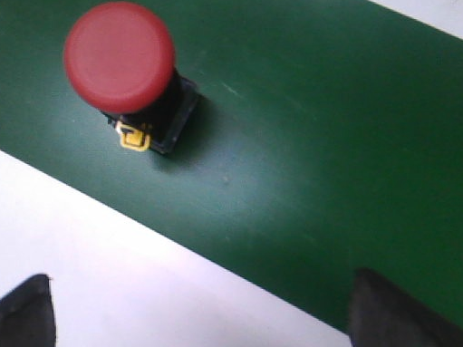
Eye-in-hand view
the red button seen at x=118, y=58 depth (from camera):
13.2 centimeters
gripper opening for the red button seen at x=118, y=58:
3.3 centimeters
